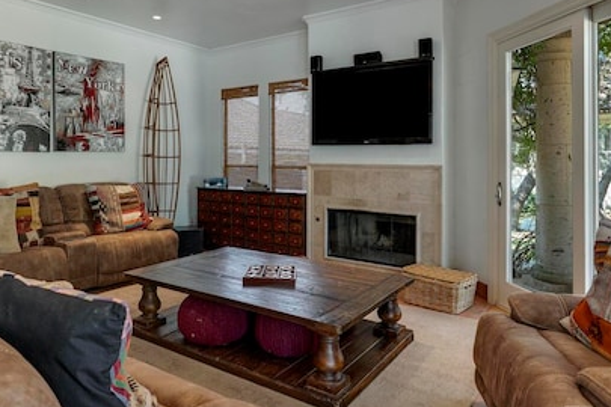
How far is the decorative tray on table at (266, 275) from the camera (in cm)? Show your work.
Opposite edges: (242, 276), (297, 276)
Actual size: about 32.6 cm
Size in the image = 297 - 242 = 55 px
Focal length: about 430 px
Depth = focal length * actual size / size in the image = 430 * 32.6 / 55 = 254.9 cm
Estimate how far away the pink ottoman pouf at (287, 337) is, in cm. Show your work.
Opposite edges: (253, 331), (313, 347)
Actual size: about 35.1 cm
Size in the image = sqrt((313 - 253)^2 + (347 - 331)^2) = 62 px
Depth = focal length * actual size / size in the image = 430 * 35.1 / 62 = 243.4 cm
